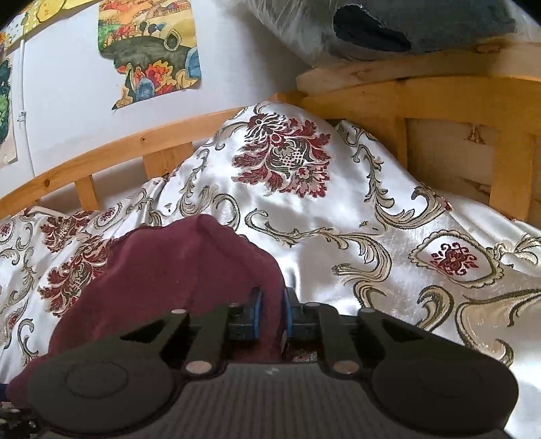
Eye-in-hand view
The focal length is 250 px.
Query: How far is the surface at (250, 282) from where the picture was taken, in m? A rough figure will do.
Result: I'd say 0.16 metres.
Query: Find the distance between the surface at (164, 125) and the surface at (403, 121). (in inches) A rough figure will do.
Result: About 18 inches.
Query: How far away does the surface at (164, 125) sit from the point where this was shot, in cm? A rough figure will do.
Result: It's about 48 centimetres away.
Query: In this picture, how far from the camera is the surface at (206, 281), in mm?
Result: It's roughly 176 millimetres from the lens.
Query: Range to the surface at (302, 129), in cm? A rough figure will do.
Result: Somewhere near 37 centimetres.
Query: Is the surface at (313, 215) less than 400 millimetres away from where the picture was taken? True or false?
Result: true
